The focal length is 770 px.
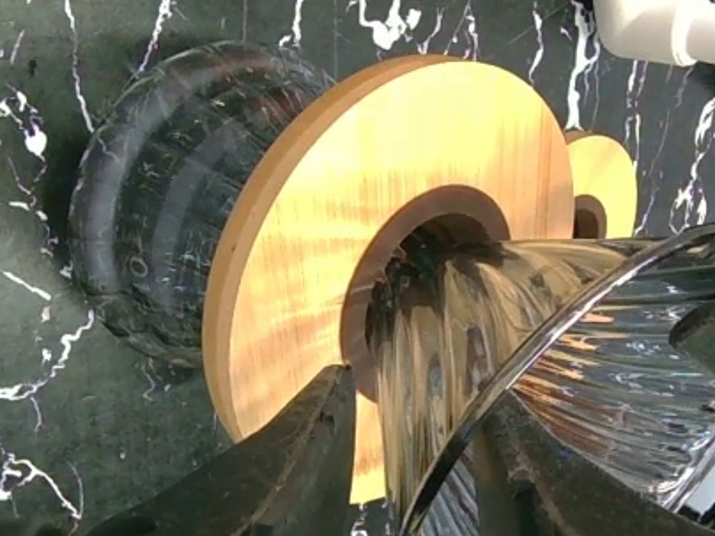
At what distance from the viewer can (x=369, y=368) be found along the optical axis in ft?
0.62

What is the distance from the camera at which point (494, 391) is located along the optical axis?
124mm

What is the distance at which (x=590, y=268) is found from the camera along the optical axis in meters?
0.16

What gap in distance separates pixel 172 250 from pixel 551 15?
0.23m

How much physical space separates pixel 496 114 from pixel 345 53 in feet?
0.37

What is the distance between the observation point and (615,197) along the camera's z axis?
0.39m

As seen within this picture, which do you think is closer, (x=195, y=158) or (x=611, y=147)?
(x=195, y=158)

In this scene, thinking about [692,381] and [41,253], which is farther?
[41,253]

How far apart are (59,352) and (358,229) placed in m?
0.13

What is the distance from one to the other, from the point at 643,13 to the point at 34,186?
0.27m

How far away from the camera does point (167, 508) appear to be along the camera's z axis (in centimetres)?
8.2

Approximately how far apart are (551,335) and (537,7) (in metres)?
0.25

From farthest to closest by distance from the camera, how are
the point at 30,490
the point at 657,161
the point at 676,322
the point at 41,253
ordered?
the point at 657,161
the point at 30,490
the point at 41,253
the point at 676,322

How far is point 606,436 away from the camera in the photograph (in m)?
0.19

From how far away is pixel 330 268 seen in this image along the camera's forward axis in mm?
170

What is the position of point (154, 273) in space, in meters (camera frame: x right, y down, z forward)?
(-0.054, 0.002, 0.213)

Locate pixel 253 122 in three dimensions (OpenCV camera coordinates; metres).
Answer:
(-0.027, -0.039, 0.212)

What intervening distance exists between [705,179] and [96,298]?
42.9 centimetres

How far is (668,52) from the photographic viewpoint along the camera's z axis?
0.36 metres

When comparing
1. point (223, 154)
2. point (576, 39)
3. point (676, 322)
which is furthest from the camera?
point (576, 39)

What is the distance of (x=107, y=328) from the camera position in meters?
0.27

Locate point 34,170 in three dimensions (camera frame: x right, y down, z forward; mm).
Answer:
(-93, -28, 231)

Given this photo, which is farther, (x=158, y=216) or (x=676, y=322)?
(x=158, y=216)
